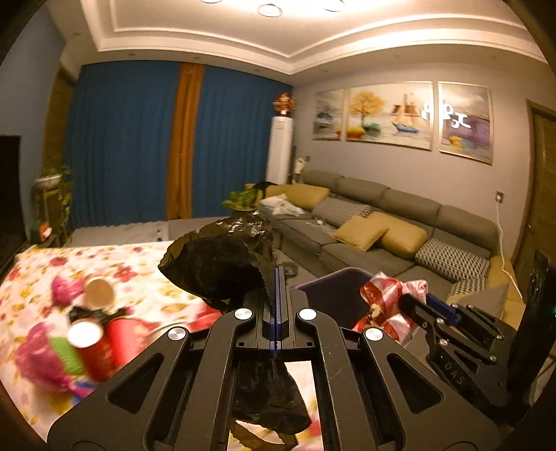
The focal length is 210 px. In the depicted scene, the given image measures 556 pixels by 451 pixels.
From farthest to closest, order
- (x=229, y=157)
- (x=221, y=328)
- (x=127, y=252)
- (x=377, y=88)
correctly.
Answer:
(x=229, y=157) → (x=377, y=88) → (x=127, y=252) → (x=221, y=328)

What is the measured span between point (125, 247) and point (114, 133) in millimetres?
2619

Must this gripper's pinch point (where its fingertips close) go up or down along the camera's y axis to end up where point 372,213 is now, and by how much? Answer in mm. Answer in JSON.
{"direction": "up", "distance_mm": 115}

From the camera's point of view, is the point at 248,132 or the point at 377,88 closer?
the point at 377,88

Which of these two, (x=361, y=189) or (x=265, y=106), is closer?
(x=361, y=189)

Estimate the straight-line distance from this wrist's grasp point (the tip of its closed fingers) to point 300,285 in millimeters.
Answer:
276

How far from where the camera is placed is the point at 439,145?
1.540 metres

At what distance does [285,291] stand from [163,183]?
10.155 ft

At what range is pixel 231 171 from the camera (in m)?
3.189

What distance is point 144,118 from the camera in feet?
7.390

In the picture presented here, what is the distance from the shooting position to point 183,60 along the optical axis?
2.166 meters

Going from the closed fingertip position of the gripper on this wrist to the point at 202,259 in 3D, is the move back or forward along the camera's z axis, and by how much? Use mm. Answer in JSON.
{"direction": "back", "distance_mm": 18}

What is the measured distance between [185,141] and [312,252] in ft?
7.599

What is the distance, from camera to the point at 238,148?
314.0cm

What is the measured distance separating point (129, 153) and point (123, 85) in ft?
3.415

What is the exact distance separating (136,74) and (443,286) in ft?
13.521

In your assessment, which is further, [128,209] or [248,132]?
[248,132]

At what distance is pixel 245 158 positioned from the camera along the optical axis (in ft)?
10.659

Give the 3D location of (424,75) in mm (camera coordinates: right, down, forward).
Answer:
(1629, -1594, 1444)

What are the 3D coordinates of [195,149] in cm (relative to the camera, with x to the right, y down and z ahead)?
(-116.5, -104.2, 280.2)

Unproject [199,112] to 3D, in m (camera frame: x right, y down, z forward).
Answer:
(-1.114, -1.584, 2.659)

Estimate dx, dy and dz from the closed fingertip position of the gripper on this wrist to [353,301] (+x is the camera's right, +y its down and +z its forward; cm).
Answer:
(19.4, 16.5, 34.5)

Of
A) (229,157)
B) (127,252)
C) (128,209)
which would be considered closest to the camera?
(127,252)

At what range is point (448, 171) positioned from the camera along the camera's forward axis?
1.494 meters

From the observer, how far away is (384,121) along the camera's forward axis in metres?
2.045

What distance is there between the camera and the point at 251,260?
10.9 cm

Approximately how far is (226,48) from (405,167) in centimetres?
277.1
